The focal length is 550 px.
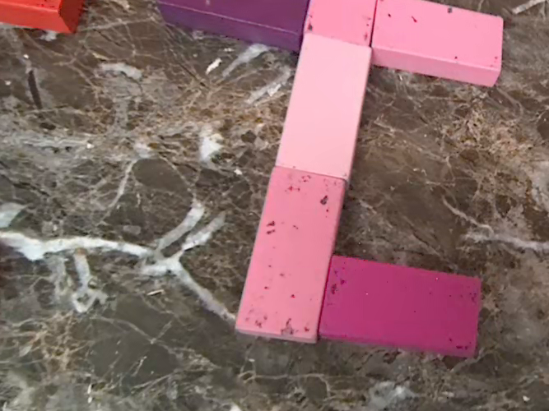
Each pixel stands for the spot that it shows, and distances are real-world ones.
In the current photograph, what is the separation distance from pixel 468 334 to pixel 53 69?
0.641 feet

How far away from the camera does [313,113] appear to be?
0.780 ft

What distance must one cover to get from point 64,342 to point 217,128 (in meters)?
0.092

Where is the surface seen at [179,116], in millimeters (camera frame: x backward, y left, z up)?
(-257, 35, 35)

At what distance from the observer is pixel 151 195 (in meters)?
0.248

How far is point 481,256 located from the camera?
8.97 inches

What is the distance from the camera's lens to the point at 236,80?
0.854ft

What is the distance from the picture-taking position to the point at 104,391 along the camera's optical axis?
0.228 meters

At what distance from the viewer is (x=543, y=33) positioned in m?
0.258

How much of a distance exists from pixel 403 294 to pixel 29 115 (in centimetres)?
16.1

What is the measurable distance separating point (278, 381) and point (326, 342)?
2.2 cm

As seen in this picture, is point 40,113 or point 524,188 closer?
point 524,188

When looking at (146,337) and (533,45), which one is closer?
(146,337)

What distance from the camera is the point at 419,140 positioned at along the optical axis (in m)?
0.246

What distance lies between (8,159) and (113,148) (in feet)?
0.116

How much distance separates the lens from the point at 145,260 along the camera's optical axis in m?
0.240

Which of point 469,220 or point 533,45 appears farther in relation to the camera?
point 533,45

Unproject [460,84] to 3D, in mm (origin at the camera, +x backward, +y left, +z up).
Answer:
(-253, -87, 54)

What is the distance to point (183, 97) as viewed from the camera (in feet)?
0.852

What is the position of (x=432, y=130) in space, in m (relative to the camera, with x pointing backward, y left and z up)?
(-0.247, -0.071, 0.032)

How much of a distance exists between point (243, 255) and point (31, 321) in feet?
0.238
